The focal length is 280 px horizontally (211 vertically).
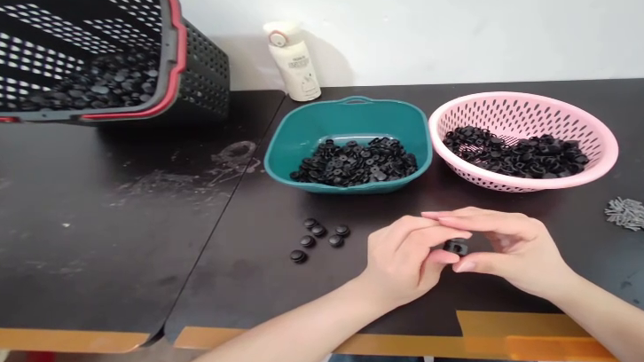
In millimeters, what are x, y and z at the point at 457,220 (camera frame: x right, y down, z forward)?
(102, 39, 200)

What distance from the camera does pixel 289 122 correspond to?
0.424 metres

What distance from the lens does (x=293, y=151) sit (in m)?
0.433

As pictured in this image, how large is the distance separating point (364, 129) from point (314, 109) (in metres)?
0.092

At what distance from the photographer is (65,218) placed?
0.506 meters

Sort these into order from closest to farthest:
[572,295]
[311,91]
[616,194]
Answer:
[572,295], [616,194], [311,91]

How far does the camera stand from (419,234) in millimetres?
200

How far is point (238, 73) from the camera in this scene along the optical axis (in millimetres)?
634

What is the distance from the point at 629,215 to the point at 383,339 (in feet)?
1.171

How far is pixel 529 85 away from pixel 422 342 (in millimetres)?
581

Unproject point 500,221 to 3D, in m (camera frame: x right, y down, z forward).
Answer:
(0.137, 0.042, 0.199)

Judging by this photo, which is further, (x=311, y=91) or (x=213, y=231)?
(x=311, y=91)

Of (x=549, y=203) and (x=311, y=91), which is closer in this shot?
(x=549, y=203)

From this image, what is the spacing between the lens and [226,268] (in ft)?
1.251

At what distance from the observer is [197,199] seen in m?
0.468

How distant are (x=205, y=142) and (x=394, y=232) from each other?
18.22 inches

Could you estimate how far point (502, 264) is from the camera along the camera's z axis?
0.195m

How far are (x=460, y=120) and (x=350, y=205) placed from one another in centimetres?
25.8

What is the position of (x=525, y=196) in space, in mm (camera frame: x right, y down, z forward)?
(279, 29, 345)

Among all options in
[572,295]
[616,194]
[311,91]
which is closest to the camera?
[572,295]

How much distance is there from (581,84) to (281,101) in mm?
611

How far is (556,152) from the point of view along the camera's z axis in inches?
13.16
